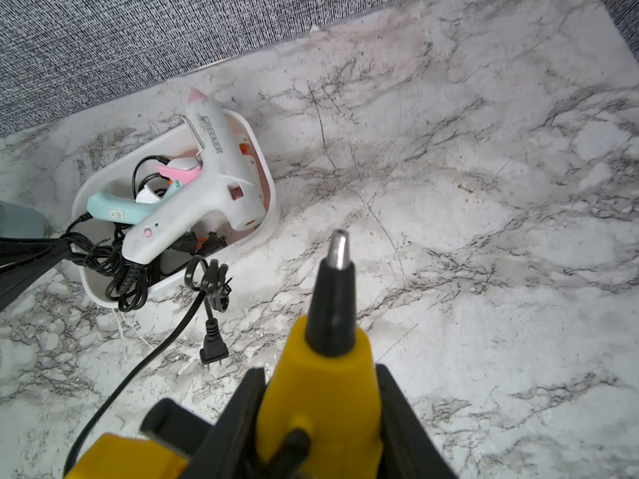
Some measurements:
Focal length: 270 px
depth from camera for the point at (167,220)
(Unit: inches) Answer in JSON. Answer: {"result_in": 10.7}
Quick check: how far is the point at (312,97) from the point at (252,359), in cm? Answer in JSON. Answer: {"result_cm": 33.8}
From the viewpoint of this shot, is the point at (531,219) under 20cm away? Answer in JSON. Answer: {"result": false}
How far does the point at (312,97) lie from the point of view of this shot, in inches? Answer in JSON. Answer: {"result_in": 15.1}
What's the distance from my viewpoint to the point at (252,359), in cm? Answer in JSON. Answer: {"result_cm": 32.3}
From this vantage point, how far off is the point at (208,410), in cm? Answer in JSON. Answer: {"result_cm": 31.8}
